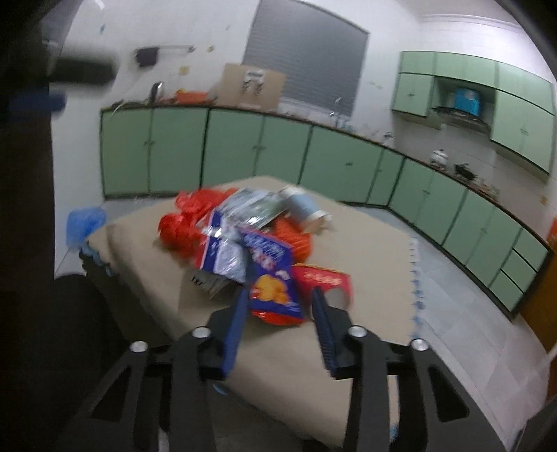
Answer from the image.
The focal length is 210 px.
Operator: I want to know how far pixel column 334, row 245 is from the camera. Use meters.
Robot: 0.424
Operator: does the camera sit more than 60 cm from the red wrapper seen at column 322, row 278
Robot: No.
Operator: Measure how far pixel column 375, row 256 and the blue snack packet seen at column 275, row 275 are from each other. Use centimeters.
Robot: 26.4
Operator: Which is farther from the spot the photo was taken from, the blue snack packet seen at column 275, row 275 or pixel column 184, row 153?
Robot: pixel column 184, row 153
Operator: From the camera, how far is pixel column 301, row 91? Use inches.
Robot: 75.8
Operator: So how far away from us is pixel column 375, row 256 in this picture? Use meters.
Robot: 0.412
